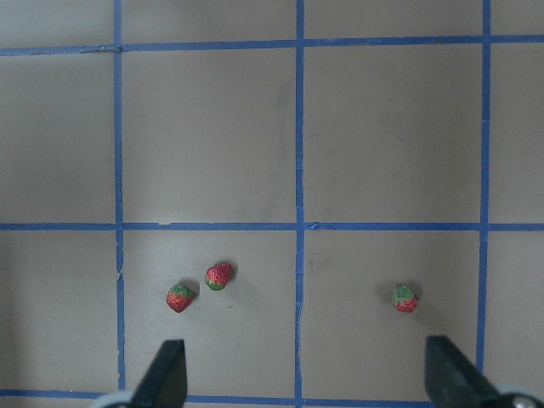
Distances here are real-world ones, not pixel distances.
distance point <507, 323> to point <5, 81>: 745 mm
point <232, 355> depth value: 531 mm
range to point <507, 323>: 510 mm
